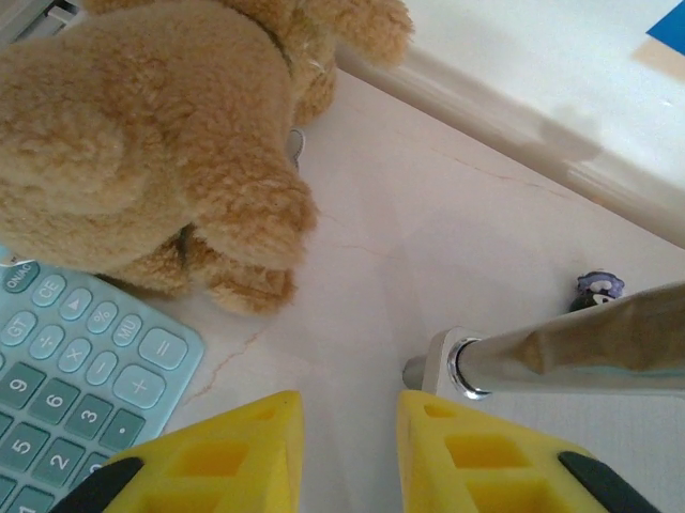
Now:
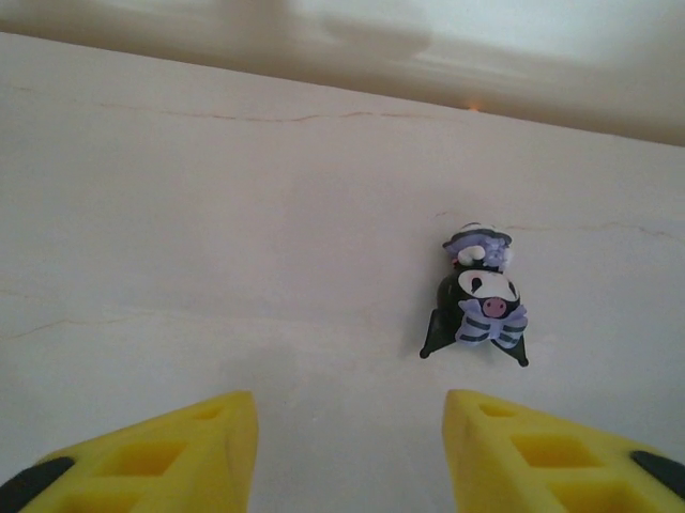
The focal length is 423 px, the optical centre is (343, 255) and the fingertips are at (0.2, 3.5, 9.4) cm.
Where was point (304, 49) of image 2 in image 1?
[516, 137]
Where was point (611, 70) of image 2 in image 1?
out of view
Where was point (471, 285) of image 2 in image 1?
[602, 302]
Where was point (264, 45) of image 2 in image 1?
[495, 127]
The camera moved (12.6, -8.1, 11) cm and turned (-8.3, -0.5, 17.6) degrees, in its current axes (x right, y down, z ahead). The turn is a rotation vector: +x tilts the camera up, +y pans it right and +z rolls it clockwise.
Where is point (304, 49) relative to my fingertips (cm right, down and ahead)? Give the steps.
In image 1: (516, 137)
Lens distortion: small
Corrected for the turn = (516, 137) rotated by (8.3, 0.5, -17.6) degrees = (475, 16)
Shift in x = 475 - 304 = 171 px
Pixels from centre = 475 - 343 = 132 px
Depth = (focal length * move right - pixels from centre * move ahead) / shift = (423 * 12.6 - 132 * 11) / 171 = (5329.8 - 1452) / 171 = 3877.8 / 171 = 22.7 cm
Right of the camera = (x - centre x) * depth / focal length = (304 - 343) * 22.7 / 423 = -2.1 cm
Down from the camera = (y - centre y) * depth / focal length = (49 - 255) * 22.7 / 423 = -11.1 cm
From the fingertips = (right, down, depth) - fingertips = (-2.1, -11.1, 22.7) - (0.2, 3.5, 9.4) = (-2.3, -14.6, 13.3) cm
Between the fingers? no
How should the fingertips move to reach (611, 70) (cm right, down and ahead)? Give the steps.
In image 1: out of view, so can't triangulate
Depth by eye: about 22.5 cm
Right of the camera: about 14.5 cm
Down from the camera: about -10.1 cm
From the fingertips = (right, down, depth) - fingertips = (14.5, -10.1, 22.5) - (0.2, 3.5, 9.4) = (14.3, -13.6, 13.1) cm
Between the fingers? no
